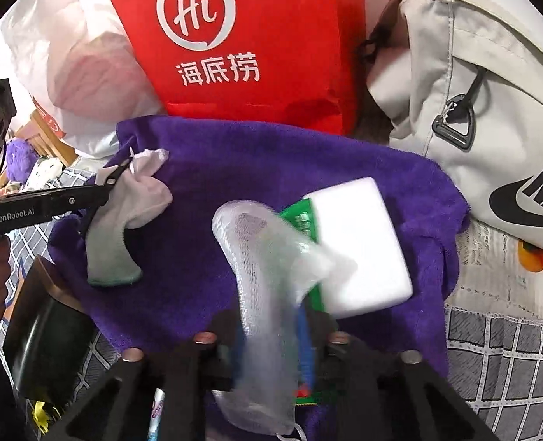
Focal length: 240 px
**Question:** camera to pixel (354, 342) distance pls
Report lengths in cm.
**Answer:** 7.4 cm

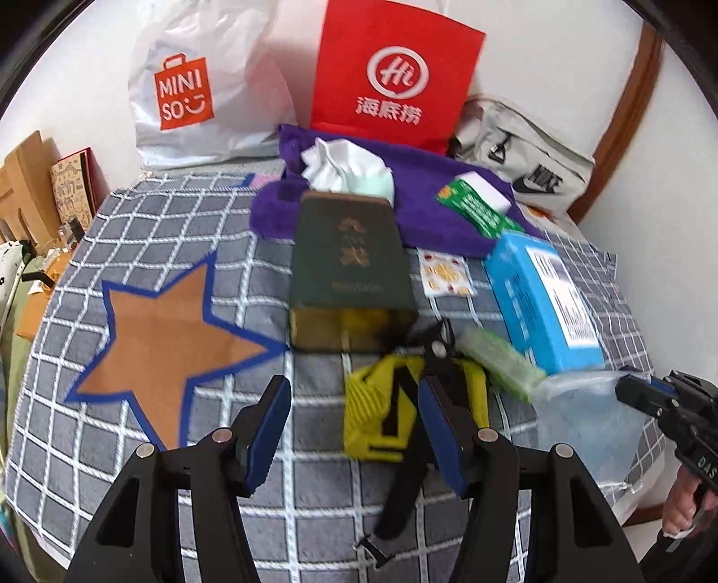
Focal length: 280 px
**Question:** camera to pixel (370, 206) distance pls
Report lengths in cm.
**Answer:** 21.4 cm

